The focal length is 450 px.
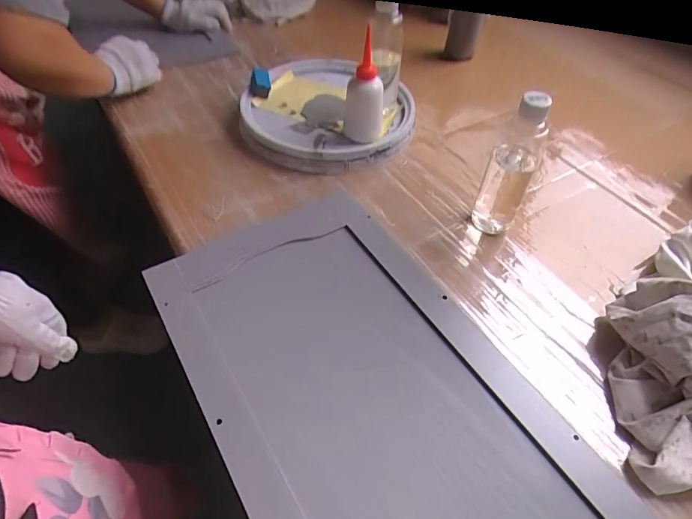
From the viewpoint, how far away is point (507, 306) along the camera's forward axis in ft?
1.77

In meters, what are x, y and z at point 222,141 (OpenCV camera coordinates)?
(-0.211, -0.202, 0.763)

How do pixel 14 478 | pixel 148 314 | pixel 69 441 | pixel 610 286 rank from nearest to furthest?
pixel 14 478 → pixel 69 441 → pixel 610 286 → pixel 148 314

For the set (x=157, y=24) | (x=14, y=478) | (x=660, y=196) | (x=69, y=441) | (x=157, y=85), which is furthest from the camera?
(x=157, y=24)

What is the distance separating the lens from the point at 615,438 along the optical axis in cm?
44.4

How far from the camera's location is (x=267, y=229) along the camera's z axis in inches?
23.21

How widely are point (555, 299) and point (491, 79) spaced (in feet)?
1.96

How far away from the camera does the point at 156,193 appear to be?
66.4 cm

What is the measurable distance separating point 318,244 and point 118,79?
0.52 metres

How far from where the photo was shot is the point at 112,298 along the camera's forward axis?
126.9 centimetres

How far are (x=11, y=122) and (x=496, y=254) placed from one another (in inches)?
32.86

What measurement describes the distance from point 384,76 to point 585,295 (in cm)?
42.9

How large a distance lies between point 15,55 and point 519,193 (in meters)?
0.69

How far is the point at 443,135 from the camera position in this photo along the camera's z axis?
0.79 metres

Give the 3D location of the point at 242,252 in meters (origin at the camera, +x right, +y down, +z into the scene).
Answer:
(-0.132, -0.009, 0.571)

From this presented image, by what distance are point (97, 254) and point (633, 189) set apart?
4.052 ft

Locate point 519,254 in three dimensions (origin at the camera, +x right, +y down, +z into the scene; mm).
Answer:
(238, -7, 614)

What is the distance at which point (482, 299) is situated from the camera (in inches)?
21.53

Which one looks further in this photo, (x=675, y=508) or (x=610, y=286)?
(x=610, y=286)

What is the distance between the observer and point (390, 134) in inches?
27.52

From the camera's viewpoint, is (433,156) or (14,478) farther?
(433,156)

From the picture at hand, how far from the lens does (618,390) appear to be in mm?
465

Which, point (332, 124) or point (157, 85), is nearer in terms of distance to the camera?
point (332, 124)
